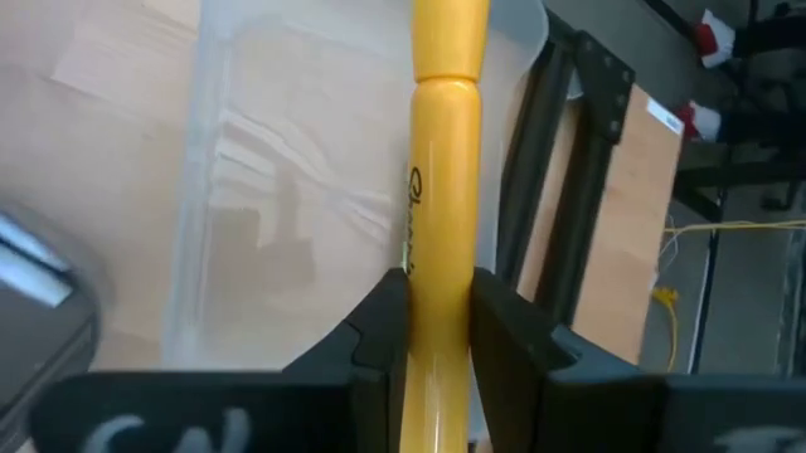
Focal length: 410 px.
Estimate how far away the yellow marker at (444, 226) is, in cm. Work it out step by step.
Physical span ≈ 1.5 cm
Edges: (409, 225), (475, 227)
Apparent span = √((475 - 409)² + (227 - 225)²) = 66 px
Depth = focal length × physical span / apparent span = 410 × 1.5 / 66 = 9.3 cm
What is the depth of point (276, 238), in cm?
20.9
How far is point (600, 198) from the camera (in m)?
0.291
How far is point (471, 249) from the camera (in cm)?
9.6
